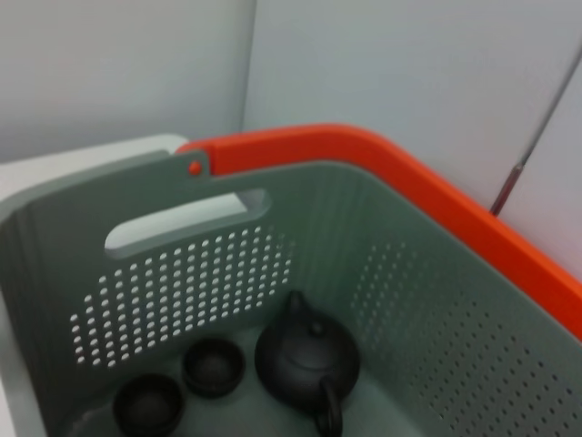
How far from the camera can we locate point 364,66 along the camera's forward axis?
1.768ft

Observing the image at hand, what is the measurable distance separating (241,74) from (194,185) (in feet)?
1.374

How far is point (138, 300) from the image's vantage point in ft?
1.230

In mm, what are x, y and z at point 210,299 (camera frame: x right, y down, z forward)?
(-66, 60, 420)

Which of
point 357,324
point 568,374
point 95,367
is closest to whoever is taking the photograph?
point 568,374

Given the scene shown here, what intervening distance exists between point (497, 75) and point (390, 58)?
128 millimetres

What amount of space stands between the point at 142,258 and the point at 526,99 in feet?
0.924

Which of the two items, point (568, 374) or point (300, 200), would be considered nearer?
point (568, 374)

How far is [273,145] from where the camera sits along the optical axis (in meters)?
0.360

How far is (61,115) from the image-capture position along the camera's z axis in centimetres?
62.6

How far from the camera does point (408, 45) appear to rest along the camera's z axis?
484mm

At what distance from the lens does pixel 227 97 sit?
73.0 cm

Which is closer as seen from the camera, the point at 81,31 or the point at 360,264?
the point at 360,264

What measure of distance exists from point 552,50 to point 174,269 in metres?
0.290

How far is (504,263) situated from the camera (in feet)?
1.100

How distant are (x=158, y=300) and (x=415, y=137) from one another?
270mm

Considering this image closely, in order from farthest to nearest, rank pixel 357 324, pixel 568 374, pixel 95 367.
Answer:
pixel 357 324, pixel 95 367, pixel 568 374

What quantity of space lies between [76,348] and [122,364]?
0.163 ft

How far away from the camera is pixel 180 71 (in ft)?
2.195

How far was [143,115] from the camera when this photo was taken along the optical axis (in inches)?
26.76

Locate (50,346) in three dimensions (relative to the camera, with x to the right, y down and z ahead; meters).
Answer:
(-0.149, 0.075, 0.337)

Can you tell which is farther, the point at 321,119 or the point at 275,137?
the point at 321,119

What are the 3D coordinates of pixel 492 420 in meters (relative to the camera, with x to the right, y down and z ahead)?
(0.131, 0.133, 0.372)
